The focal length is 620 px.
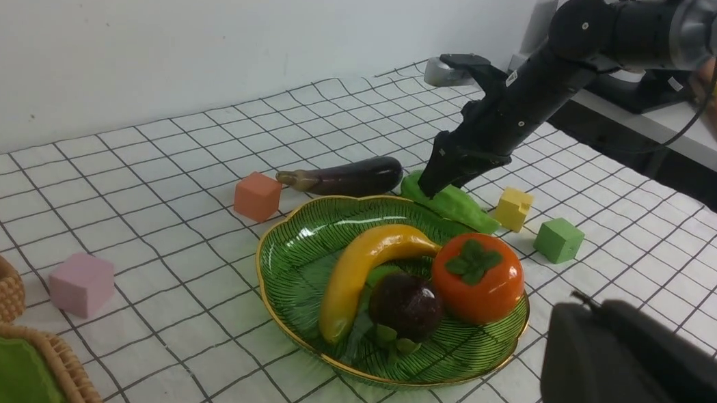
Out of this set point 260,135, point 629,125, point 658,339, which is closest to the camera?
point 658,339

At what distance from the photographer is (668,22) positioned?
0.500 m

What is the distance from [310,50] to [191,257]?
418 mm

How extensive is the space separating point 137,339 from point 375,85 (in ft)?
2.088

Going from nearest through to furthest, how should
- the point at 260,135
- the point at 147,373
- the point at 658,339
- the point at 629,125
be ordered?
the point at 658,339
the point at 147,373
the point at 260,135
the point at 629,125

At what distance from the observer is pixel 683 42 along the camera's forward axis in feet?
1.632

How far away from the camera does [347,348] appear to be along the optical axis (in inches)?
20.26

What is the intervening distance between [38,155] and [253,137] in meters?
0.246

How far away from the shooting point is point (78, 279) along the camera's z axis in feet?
1.596

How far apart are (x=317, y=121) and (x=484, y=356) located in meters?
0.447

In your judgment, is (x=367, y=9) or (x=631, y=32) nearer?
(x=631, y=32)

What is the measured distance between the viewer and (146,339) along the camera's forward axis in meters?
0.490

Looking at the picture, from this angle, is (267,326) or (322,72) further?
(322,72)

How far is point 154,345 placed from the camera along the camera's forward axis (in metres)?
0.486

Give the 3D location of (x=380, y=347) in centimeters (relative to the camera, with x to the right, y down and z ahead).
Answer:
(1.8, 12.2, 52.0)

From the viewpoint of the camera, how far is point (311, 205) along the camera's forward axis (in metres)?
0.614

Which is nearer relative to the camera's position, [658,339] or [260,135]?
[658,339]

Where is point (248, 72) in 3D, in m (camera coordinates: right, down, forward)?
(-0.148, -0.174, 0.824)

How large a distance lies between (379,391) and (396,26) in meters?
0.660

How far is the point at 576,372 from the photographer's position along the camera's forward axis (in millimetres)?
96

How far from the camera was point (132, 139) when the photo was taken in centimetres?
73.1

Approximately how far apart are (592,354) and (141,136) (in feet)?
2.352

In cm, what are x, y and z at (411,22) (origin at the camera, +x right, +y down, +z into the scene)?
(8.6, -29.4, 101.2)
